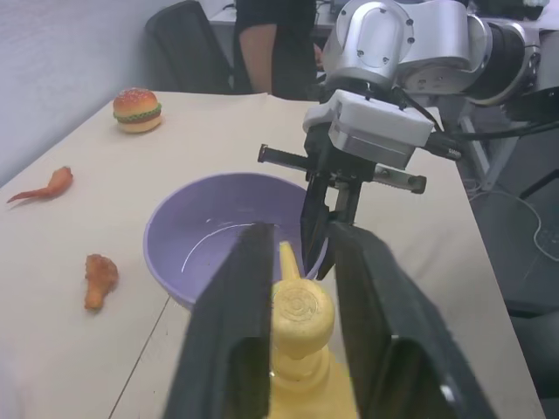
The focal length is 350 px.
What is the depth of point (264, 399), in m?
0.066
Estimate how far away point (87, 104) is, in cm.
74.4
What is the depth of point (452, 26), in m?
0.233
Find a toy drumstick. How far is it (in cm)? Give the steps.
Location: (100, 276)
Endpoints: (87, 283), (117, 284)
Apparent span = sqrt((117 - 87)**2 + (284 - 283)**2) = 30 px
Actual span ~ 3.1 cm
Depth = focal length * actual span / apparent span = 350 * 3.1 / 30 = 36.2 cm
